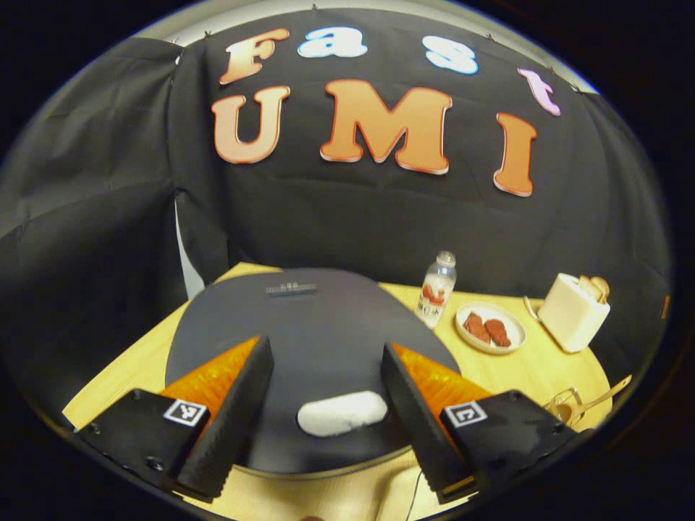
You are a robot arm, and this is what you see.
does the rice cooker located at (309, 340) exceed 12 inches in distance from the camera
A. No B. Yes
A. No
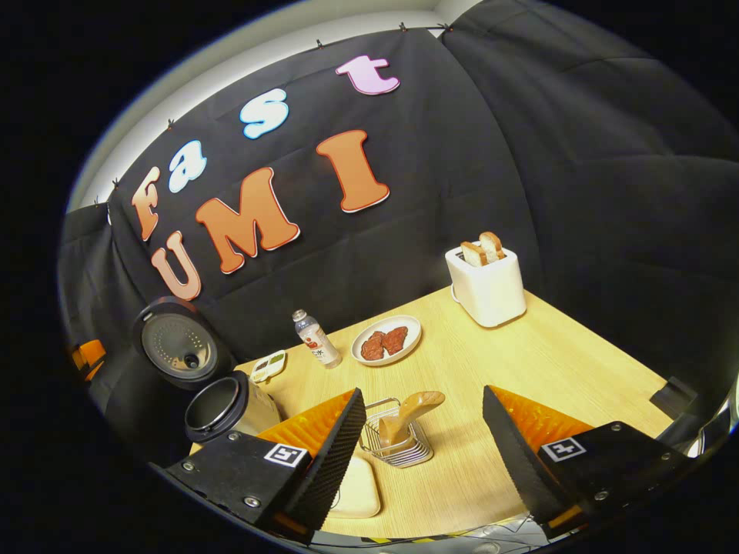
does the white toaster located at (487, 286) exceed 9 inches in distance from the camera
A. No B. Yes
B. Yes
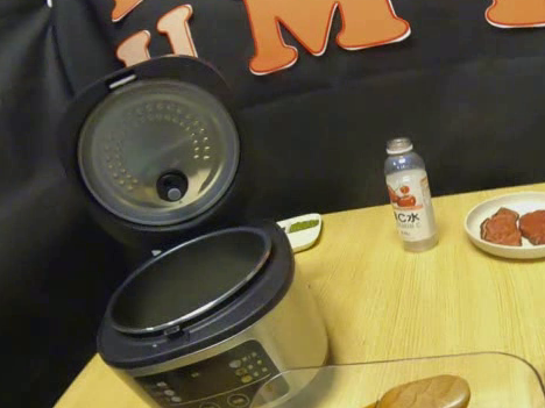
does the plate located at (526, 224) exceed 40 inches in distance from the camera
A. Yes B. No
B. No
